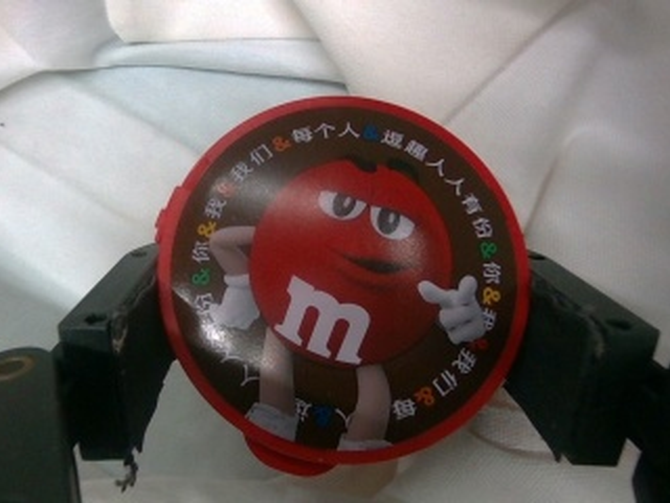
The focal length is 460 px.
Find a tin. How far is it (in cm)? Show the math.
Location: (348, 277)
Endpoints: (260, 114), (426, 446)
Size in the image = sqrt((426 - 260)^2 + (446 - 114)^2) = 371 px
Actual size ≈ 6.6 cm
Distance = focal length * actual size / size in the image = 460 * 6.6 / 371 = 8.2 cm
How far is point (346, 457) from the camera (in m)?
0.077
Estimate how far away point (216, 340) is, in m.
0.081
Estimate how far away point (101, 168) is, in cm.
17.0
